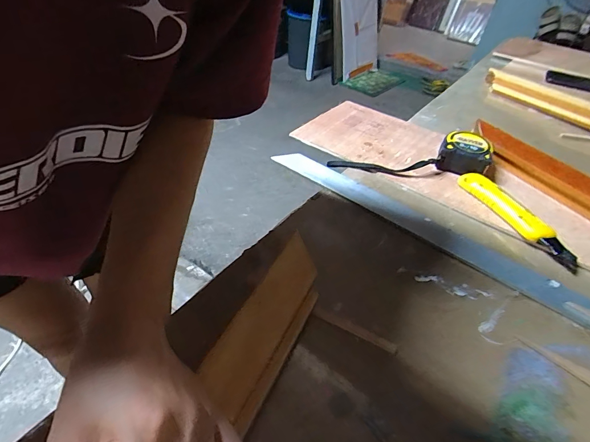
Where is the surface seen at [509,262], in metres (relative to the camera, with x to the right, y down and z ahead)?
(0.241, 0.046, 0.418)

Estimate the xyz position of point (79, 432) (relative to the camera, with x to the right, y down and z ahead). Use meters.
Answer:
(-0.108, 0.106, 0.175)

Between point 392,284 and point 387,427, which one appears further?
point 392,284

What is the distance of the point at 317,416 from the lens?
272 millimetres

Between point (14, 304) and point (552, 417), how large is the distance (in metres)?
0.644

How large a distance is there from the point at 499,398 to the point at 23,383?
119.3 cm

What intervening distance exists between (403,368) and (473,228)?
23.7cm

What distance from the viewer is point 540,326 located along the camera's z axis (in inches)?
14.02

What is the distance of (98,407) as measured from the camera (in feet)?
0.574

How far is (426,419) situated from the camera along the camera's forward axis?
0.928 feet

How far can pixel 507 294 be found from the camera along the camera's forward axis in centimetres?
38.2

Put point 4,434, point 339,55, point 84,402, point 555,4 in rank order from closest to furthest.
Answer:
point 84,402 → point 4,434 → point 555,4 → point 339,55

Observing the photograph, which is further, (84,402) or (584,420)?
(584,420)

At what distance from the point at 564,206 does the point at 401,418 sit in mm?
391

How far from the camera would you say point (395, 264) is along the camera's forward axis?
0.405 meters

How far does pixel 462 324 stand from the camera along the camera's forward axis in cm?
35.2

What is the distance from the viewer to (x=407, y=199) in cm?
49.3

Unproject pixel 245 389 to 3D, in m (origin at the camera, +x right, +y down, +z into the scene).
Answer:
(-0.037, 0.125, 0.265)

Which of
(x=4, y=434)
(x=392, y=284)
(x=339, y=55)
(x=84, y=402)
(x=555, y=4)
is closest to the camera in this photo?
(x=84, y=402)

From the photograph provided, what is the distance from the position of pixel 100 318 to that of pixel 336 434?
0.187 metres

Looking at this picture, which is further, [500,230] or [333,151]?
[333,151]

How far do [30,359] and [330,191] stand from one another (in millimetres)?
1087

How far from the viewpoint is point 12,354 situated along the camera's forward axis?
1026 millimetres
